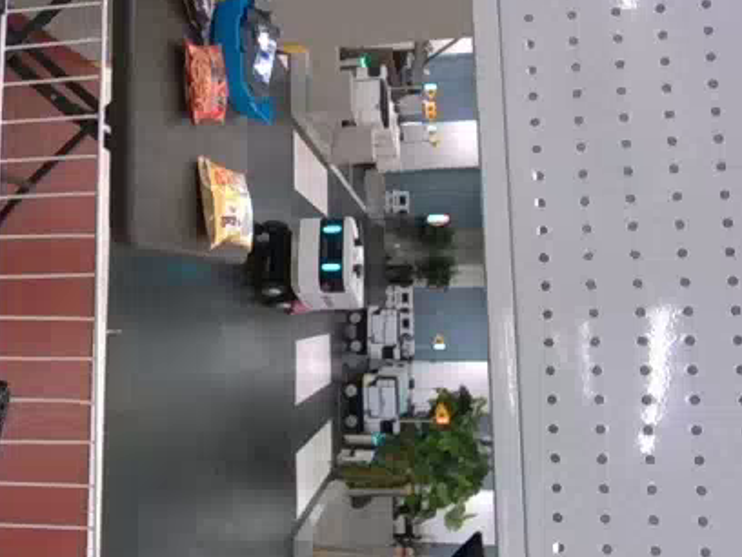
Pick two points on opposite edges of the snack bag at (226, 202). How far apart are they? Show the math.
True span: about 16.5 cm
Edges: (221, 167), (232, 242)
Span in the image = sqrt((232 - 221)^2 + (242 - 167)^2) = 76 px
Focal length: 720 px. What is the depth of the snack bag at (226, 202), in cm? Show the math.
Depth = focal length * true span / span in the image = 720 * 16.5 / 76 = 156.3 cm
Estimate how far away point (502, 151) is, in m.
0.420
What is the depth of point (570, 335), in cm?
39.8
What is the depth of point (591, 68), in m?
0.415
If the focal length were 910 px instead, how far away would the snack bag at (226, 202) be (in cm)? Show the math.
Depth = focal length * true span / span in the image = 910 * 16.5 / 76 = 197.6 cm
